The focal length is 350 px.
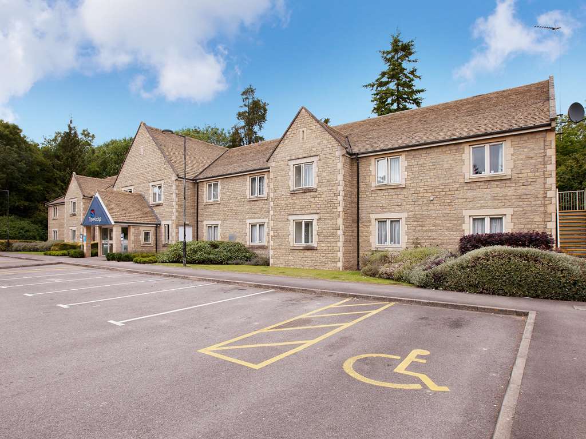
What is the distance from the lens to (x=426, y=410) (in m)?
4.17

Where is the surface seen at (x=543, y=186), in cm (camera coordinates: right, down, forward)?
(1088, -145, 1539)

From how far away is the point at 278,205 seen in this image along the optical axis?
74.0 ft

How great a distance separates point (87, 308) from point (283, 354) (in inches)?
271

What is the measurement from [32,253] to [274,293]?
120ft

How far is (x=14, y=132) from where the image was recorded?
5812cm

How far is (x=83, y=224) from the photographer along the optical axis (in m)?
30.5

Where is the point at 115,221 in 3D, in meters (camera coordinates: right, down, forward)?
(-13.86, 0.16, 27.72)

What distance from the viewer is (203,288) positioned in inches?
530

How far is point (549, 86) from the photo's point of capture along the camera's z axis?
1742 cm

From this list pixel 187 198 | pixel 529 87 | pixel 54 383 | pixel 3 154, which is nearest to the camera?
pixel 54 383

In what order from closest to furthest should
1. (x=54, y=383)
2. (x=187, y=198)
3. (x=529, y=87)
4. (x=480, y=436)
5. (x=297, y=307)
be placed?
(x=480, y=436), (x=54, y=383), (x=297, y=307), (x=529, y=87), (x=187, y=198)

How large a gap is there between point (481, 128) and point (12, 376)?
19.0 meters

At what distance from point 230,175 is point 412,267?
16486mm

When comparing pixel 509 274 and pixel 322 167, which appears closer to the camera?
pixel 509 274

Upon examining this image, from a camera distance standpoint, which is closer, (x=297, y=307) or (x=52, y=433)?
(x=52, y=433)

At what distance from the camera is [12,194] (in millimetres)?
55031

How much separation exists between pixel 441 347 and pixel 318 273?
1159 centimetres

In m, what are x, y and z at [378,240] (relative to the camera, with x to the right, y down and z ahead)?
(4.80, 1.20, 19.89)

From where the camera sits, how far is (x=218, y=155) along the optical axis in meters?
34.3

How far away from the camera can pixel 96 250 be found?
104 feet

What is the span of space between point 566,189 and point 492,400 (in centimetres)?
3945

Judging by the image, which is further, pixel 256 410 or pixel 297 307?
pixel 297 307
